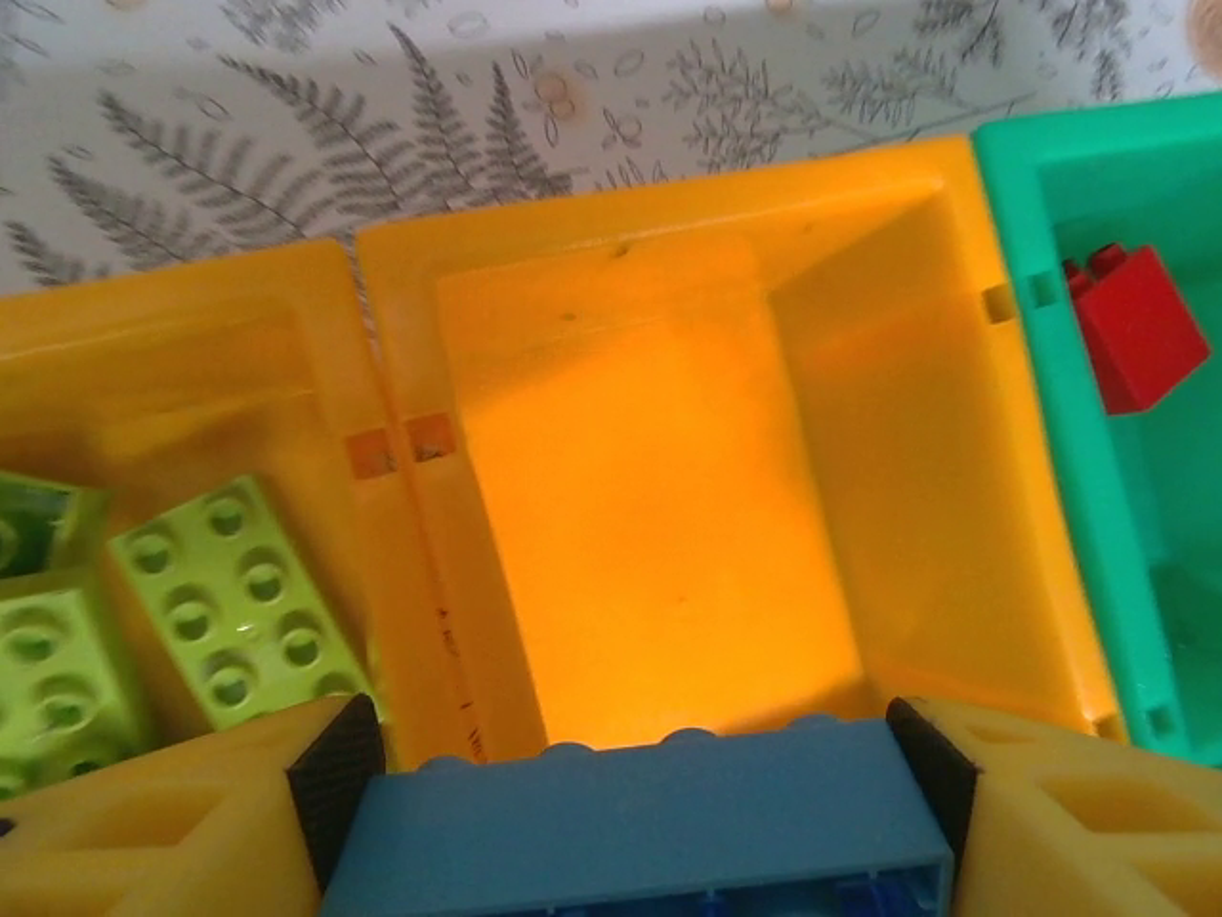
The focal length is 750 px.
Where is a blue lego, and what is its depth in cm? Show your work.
Position in the image: (804, 820)
Opposite edges: (356, 817), (932, 817)
Size in pixels = 932 - 356 = 576 px
True size ≈ 6.1 cm
Depth = focal length × true size / size in pixels = 750 × 6.1 / 576 = 7.9 cm
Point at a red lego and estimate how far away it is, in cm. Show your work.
Position in the image: (1142, 339)
Opposite edges: (1115, 245), (1163, 396)
Size in pixels = √((1163 - 1115)² + (396 - 245)²) = 158 px
True size ≈ 4.5 cm
Depth = focal length × true size / size in pixels = 750 × 4.5 / 158 = 21.4 cm
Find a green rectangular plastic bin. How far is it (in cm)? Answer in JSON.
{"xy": [1079, 182], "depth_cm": 17.1}
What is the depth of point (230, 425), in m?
0.179
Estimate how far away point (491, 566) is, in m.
0.119
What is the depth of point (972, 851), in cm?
7.1
